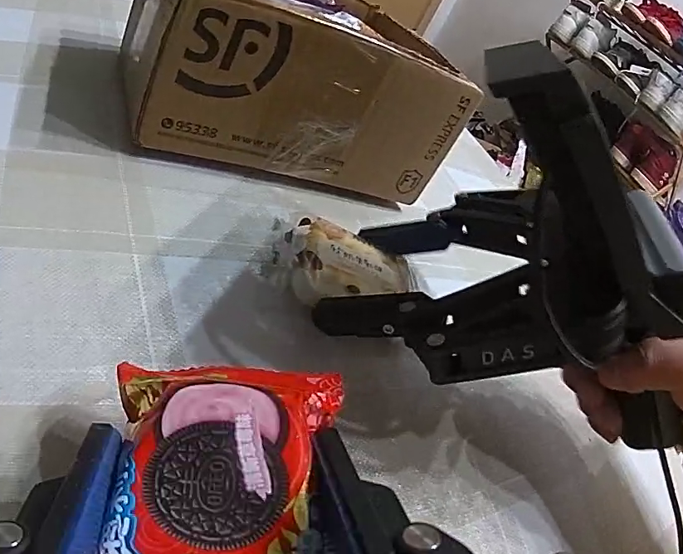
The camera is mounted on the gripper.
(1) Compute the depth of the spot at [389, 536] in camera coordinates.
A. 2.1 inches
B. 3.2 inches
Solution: B
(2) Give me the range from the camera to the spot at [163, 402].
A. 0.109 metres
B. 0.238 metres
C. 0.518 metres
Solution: A
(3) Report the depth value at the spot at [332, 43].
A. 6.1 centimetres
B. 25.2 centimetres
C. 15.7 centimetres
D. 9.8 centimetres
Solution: B
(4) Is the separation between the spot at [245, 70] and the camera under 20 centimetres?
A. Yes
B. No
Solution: B
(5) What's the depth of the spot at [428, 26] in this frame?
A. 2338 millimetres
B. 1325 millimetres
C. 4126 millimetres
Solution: A
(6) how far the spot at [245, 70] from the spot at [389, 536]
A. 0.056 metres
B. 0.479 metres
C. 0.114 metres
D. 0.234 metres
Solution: D
